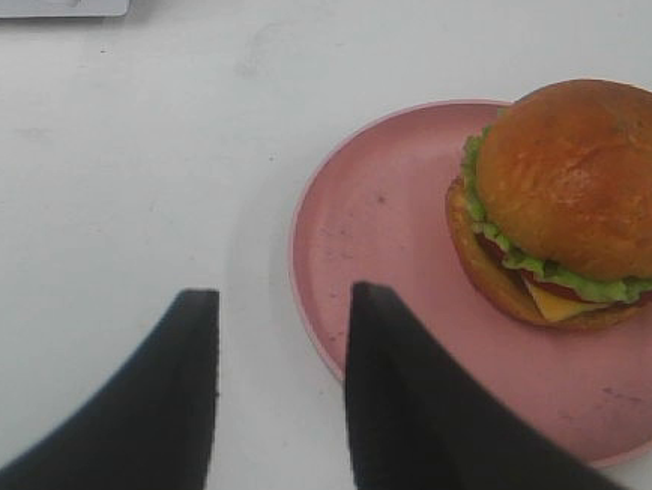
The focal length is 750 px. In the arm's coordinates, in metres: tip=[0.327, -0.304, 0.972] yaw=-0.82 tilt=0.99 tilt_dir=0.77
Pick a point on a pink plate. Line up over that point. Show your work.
Pink plate: pixel (388, 220)
Spot straight below the gripper: below the picture
Gap right in the picture ≈ 0.059 m
Gap up in the picture ≈ 0.169 m
Picture right, in the arm's axes = (cos(yaw), sin(yaw)) = (cos(-0.82), sin(-0.82)) = (0.682, -0.731)
Picture up, in the arm's axes = (-sin(yaw), cos(yaw)) = (0.731, 0.682)
Move = gap right × picture right + gap up × picture up = 0.059 × (0.682, -0.731) + 0.169 × (0.731, 0.682) = (0.164, 0.072) m
Target = tip + move = (0.327, -0.304) + (0.164, 0.072) = (0.491, -0.232) m
Distance to move = √(0.164² + 0.072²) = 0.179 m
Lined up to begin with (within 0.02 m)? 0.179 ≥ 0.02, so no
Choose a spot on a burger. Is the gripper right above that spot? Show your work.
Burger: pixel (589, 197)
Spot straight below the gripper: below the picture
Gap right in the picture ≈ 0.130 m
Gap up in the picture ≈ 0.123 m
Picture right, in the arm's axes = (cos(yaw), sin(yaw)) = (cos(-0.82), sin(-0.82)) = (0.682, -0.731)
Picture up, in the arm's axes = (-sin(yaw), cos(yaw)) = (0.731, 0.682)
Move = gap right × picture right + gap up × picture up = 0.130 × (0.682, -0.731) + 0.123 × (0.731, 0.682) = (0.179, -0.011) m
Target = tip + move = (0.327, -0.304) + (0.179, -0.011) = (0.506, -0.315) m
Distance to move = √(0.179² + (-0.011)²) = 0.179 m
Lined up (within 0.02 m)? 0.179 ≥ 0.02, so no
